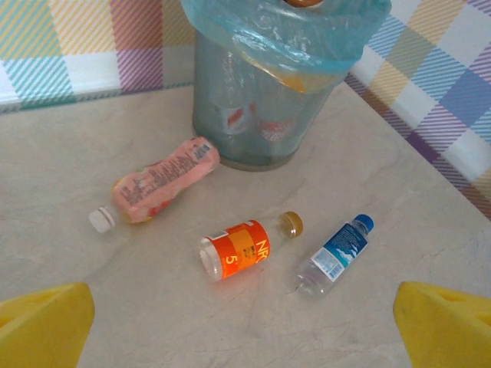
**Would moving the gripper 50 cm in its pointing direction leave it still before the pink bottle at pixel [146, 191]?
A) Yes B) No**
B) No

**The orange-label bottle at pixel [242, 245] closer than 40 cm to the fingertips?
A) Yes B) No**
A) Yes

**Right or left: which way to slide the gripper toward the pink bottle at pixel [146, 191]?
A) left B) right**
A) left

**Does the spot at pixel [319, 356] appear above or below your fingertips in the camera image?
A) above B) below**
B) below

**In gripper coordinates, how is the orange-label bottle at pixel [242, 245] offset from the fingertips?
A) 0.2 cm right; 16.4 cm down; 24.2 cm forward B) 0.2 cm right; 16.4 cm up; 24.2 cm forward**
A) 0.2 cm right; 16.4 cm down; 24.2 cm forward

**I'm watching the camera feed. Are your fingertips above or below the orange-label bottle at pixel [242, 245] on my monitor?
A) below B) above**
A) below

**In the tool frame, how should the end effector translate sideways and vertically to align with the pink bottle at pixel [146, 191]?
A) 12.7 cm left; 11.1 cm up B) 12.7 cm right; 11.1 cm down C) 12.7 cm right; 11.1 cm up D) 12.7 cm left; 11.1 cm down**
D) 12.7 cm left; 11.1 cm down

